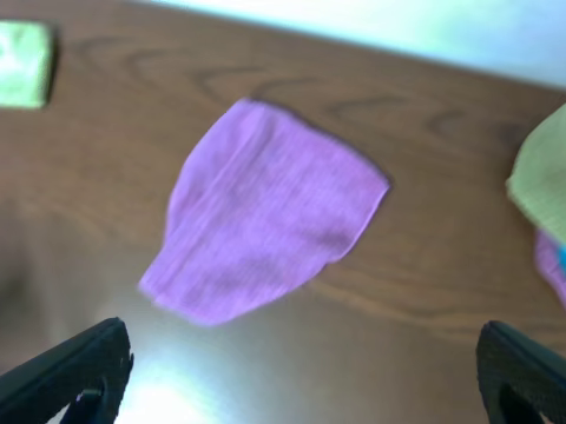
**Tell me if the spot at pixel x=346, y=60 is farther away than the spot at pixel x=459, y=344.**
yes

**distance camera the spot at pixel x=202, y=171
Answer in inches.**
20.0

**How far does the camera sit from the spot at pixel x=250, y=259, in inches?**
18.8

